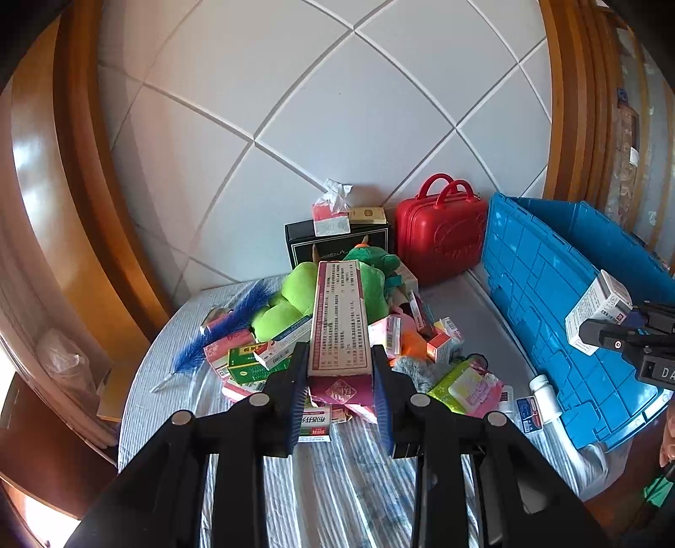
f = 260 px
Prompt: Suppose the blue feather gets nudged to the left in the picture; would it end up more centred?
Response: no

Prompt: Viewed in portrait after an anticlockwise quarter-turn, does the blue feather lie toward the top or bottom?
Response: bottom

